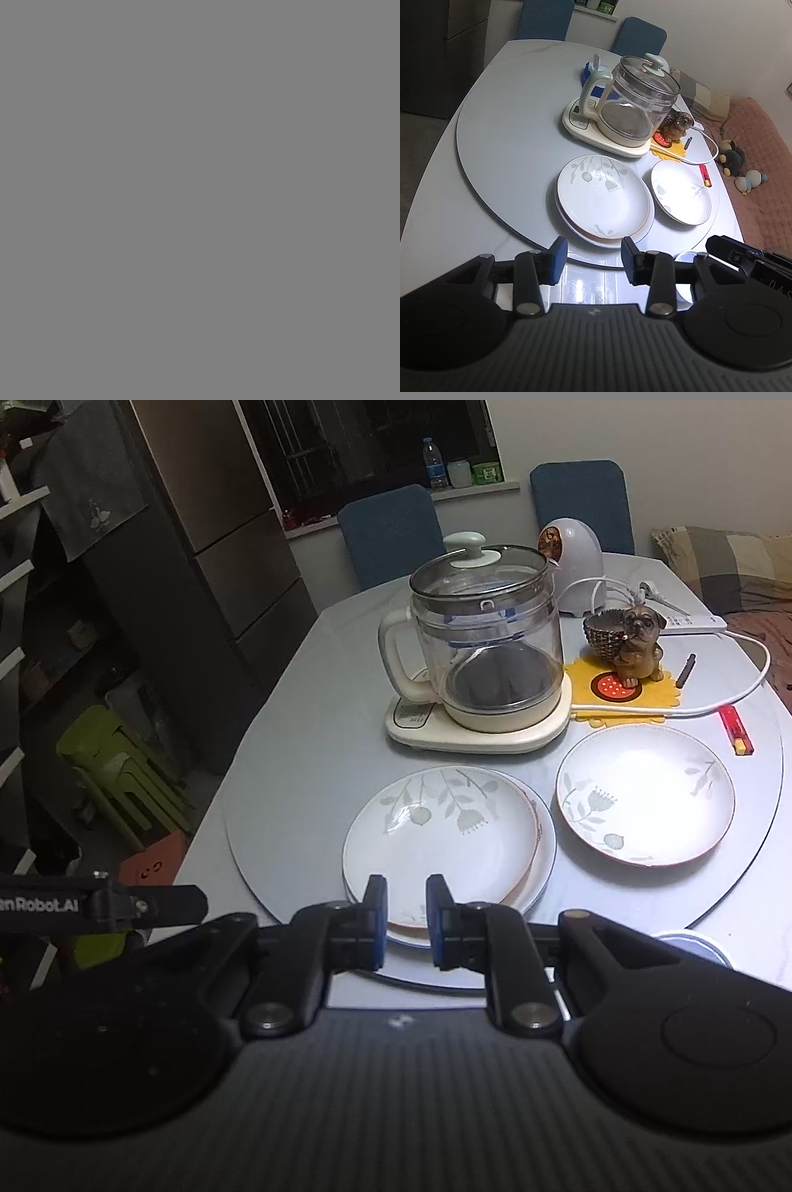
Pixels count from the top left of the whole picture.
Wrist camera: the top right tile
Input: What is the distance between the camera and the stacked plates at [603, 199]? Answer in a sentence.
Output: In camera coordinates, the stacked plates at [603, 199] has a depth of 44.4 cm.
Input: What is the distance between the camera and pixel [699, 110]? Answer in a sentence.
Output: In camera coordinates, pixel [699, 110] has a depth of 168.6 cm.
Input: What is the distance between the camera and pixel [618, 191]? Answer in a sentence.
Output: In camera coordinates, pixel [618, 191] has a depth of 46.9 cm.
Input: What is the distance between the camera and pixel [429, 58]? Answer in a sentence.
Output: In camera coordinates, pixel [429, 58] has a depth of 91.7 cm.
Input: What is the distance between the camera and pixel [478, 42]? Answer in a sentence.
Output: In camera coordinates, pixel [478, 42] has a depth of 122.7 cm.
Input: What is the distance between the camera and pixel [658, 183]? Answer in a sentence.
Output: In camera coordinates, pixel [658, 183] has a depth of 54.3 cm.
